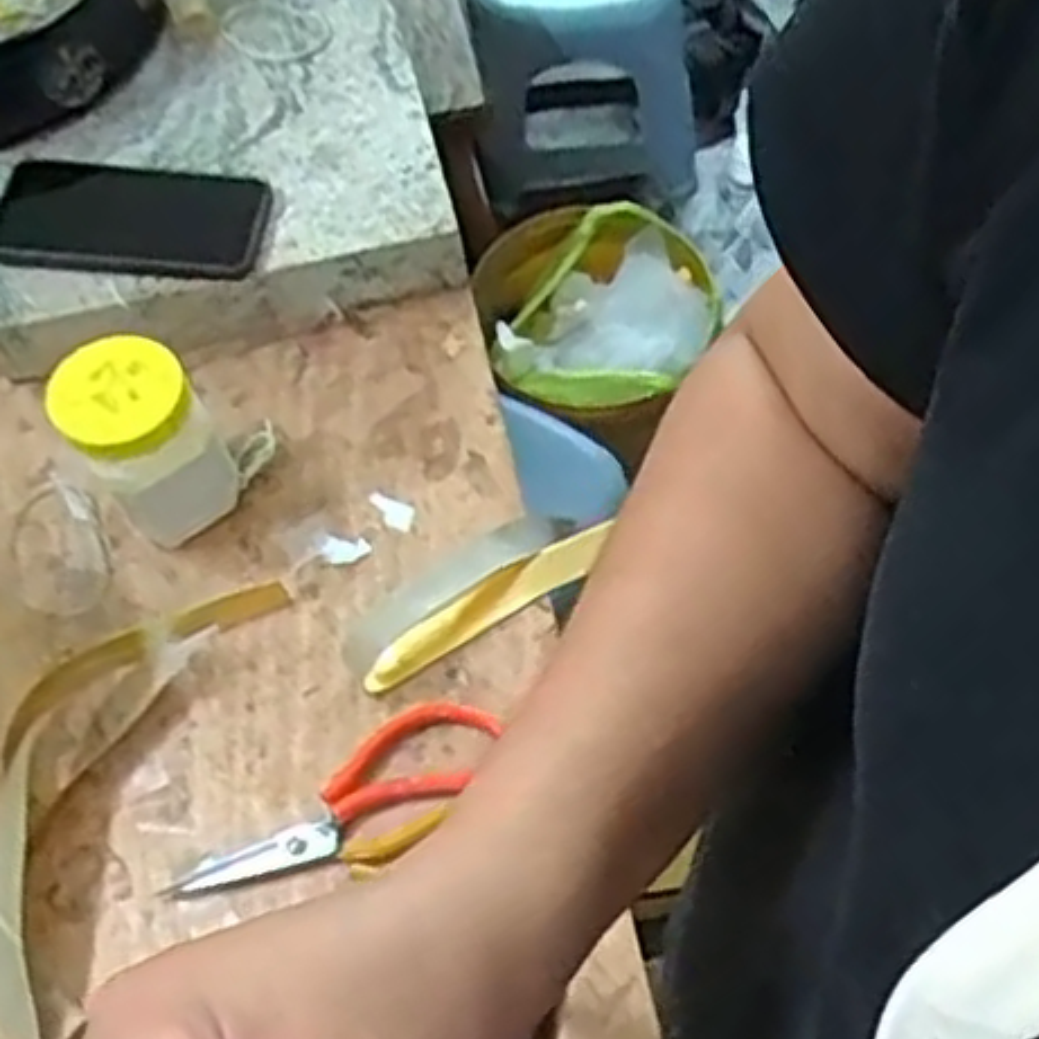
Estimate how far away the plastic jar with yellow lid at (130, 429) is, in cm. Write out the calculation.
Edge pixels: (84, 344), (210, 528)
Actual size ~ 12.7 cm
Size in pixels = sqrt((210 - 84)**2 + (528 - 344)**2) = 223 px
Focal length ~ 1300 px
Distance from the camera = focal length * actual size / size in pixels = 1300 * 12.7 / 223 = 74.0 cm
